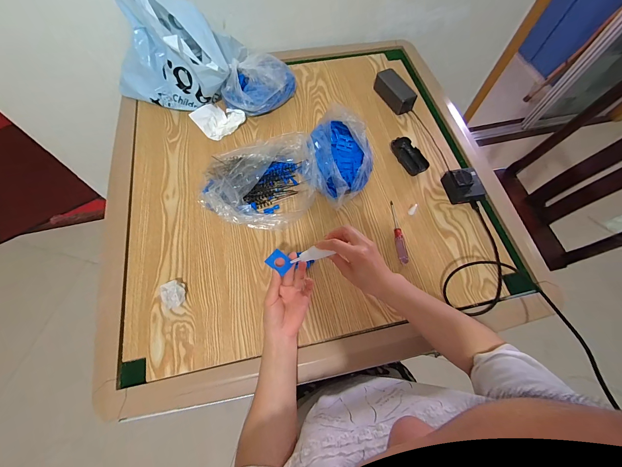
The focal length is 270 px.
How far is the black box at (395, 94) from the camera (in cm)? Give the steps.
Edges: (377, 73), (412, 110)
True size across the view ≈ 14.1 cm
Apparent size = √((412 − 377)² + (110 − 73)²) = 51 px
Distance = focal length × true size ÷ apparent size = 270 × 14.1 ÷ 51 = 74.6 cm
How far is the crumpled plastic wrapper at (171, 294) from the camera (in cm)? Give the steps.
Edges: (173, 279), (173, 309)
True size across the view ≈ 5.8 cm
Apparent size = 309 − 279 = 30 px
Distance = focal length × true size ÷ apparent size = 270 × 5.8 ÷ 30 = 52.2 cm
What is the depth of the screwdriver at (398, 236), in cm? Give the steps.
Edges: (390, 201), (405, 264)
True size across the view ≈ 14.3 cm
Apparent size = √((405 − 390)² + (264 − 201)²) = 65 px
Distance = focal length × true size ÷ apparent size = 270 × 14.3 ÷ 65 = 59.4 cm
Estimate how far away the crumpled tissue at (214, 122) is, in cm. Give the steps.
Edges: (189, 117), (246, 117)
True size across the view ≈ 14.9 cm
Apparent size = 246 − 189 = 57 px
Distance = focal length × true size ÷ apparent size = 270 × 14.9 ÷ 57 = 70.6 cm
